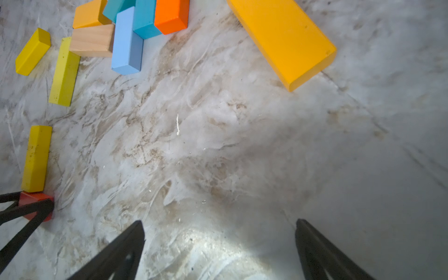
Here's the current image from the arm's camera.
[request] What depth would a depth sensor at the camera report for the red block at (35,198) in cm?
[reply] 20.7 centimeters.
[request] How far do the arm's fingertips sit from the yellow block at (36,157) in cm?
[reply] 29.4 centimeters.
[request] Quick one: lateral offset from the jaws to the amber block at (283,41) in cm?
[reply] Right: 3.8 centimeters.
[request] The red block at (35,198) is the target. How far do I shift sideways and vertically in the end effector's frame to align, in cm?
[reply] Left: 24.6 centimeters / down: 7.0 centimeters.
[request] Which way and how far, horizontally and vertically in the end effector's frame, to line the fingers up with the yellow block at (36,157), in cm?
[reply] Left: 26.4 centimeters / down: 3.4 centimeters.
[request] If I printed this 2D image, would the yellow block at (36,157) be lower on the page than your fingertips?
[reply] No.
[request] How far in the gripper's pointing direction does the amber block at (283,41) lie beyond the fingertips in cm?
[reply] 5.1 centimeters.
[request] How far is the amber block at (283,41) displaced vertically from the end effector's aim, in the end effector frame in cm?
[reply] Up: 9.5 centimeters.
